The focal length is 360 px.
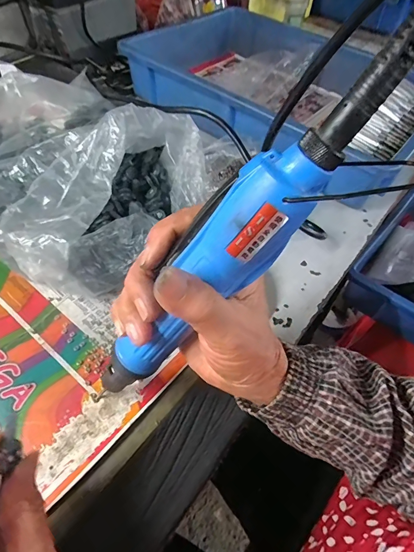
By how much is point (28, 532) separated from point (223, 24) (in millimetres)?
784

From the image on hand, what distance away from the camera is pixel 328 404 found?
22.9 centimetres

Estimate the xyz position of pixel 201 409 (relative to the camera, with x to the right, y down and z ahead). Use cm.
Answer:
(-0.4, 10.2, 27.7)

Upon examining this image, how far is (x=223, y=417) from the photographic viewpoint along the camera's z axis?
275 millimetres

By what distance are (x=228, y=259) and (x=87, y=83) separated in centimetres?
45.3

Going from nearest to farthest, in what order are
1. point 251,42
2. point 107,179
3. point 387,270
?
1. point 107,179
2. point 387,270
3. point 251,42

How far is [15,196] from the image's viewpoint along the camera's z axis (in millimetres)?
378

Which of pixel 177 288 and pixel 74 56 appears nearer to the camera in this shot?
pixel 177 288

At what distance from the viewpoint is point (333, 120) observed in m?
0.136

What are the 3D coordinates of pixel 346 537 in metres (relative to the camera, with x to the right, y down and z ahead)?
(0.117, 0.220, 0.302)

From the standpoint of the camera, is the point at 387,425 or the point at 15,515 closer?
the point at 15,515

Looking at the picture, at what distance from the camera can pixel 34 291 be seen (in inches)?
13.55

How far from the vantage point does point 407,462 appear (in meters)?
0.251

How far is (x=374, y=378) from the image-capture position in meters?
0.271

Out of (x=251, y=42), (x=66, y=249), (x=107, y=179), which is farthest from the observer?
(x=251, y=42)

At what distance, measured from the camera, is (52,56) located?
56.3cm

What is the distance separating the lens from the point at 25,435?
26.6 cm

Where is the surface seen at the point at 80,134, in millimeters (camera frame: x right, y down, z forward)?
(-135, -152, 385)

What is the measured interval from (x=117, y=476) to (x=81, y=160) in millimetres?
290

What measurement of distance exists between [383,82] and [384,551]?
11.79 inches

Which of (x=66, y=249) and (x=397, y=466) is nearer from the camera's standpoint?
(x=397, y=466)

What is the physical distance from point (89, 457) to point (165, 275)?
17.8 cm

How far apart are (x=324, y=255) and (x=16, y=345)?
0.319 m
